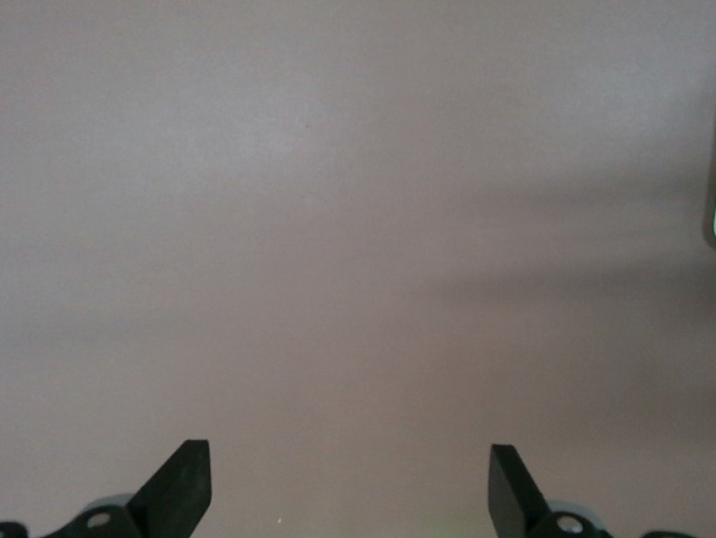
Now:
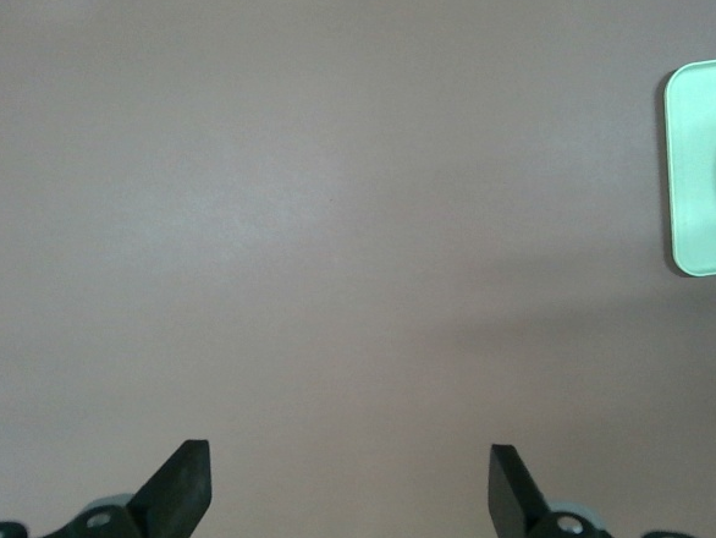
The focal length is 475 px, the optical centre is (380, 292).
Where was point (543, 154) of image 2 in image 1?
[573, 87]
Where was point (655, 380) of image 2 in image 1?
[667, 367]
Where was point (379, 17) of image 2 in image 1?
out of view
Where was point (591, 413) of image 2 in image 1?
[590, 397]
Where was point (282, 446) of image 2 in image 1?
[242, 406]
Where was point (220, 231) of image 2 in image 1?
[172, 156]
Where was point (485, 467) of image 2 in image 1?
[464, 444]
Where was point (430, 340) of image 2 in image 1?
[415, 303]
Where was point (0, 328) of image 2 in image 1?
out of view
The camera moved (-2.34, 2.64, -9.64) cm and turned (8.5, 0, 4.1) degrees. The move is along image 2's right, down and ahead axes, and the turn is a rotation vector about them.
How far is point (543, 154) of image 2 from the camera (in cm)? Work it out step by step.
In image 1: (573, 87)
Lens distortion: small
Corrected for the turn = (573, 87) rotated by (-8.5, 0, -4.1) degrees = (551, 154)
Parallax in x = 551 - 543 = 8 px, too small to triangulate
Depth by eye ≈ 60.7 cm
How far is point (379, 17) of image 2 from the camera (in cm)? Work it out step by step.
In image 1: out of view, so can't triangulate
Depth by eye ≈ 58.9 cm
